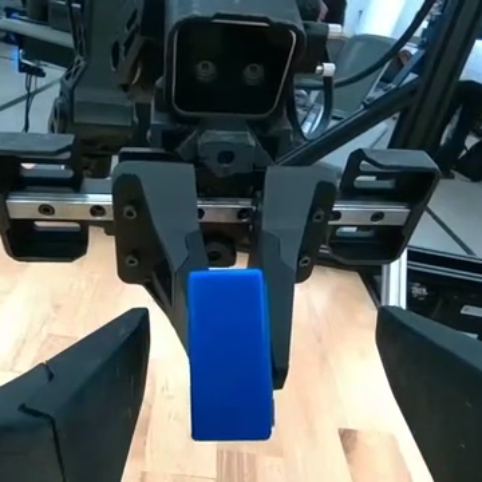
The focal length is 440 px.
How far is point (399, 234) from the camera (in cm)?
20.1
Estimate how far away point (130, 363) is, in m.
0.090
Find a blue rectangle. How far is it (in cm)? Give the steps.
Pixel: (228, 307)
Opposite edges: (226, 269), (233, 439)
Size in the image = √((233 - 226)² + (439 - 269)²) = 170 px
Real size ≈ 4.0 cm
Depth = focal length × real size / size in the image = 440 × 4.0 / 170 = 10.4 cm
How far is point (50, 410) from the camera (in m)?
0.060
